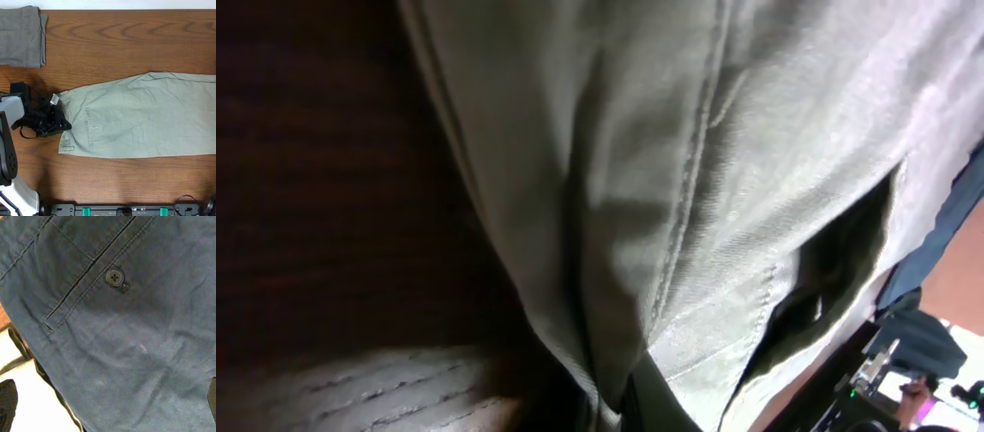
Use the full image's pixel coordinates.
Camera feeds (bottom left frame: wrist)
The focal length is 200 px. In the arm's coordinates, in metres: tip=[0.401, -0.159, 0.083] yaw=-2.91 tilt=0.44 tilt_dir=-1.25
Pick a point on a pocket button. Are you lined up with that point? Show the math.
Pocket button: pixel (112, 277)
Spot straight below the gripper: (115, 364)
Error right in the picture ≈ -0.002 m
Error up in the picture ≈ 0.074 m
Picture right, in the arm's axes = (cos(yaw), sin(yaw)) = (cos(-2.91), sin(-2.91)) = (-0.973, -0.230)
Picture up, in the arm's axes = (-sin(yaw), cos(yaw)) = (0.230, -0.973)
Move = error right · picture right + error up · picture up = -0.002 · (-0.973, -0.230) + 0.074 · (0.230, -0.973) = (0.019, -0.072) m
Target = tip + move = (0.401, -0.159) + (0.019, -0.072) = (0.420, -0.231) m
Length of the move = √(0.019² + (-0.072)²) = 0.074 m
Lined up (within 0.02 m)? 0.074 ≥ 0.02, so no
